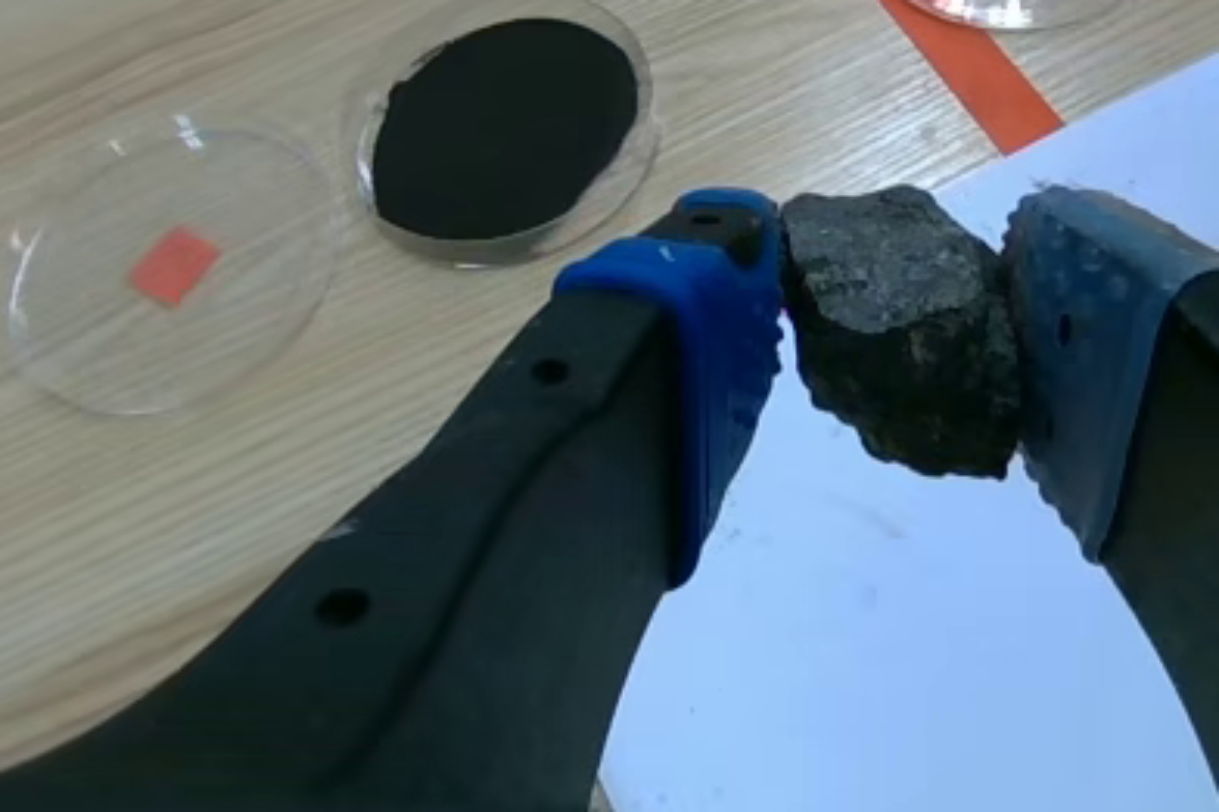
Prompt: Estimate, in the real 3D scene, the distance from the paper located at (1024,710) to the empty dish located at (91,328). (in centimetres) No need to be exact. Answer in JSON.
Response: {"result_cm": 26}

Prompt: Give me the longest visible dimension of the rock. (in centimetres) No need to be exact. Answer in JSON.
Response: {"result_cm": 4}

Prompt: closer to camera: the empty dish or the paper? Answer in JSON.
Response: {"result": "paper"}

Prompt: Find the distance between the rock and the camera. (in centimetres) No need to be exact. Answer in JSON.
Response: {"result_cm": 14}

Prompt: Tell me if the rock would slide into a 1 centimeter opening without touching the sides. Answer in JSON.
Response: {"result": false}

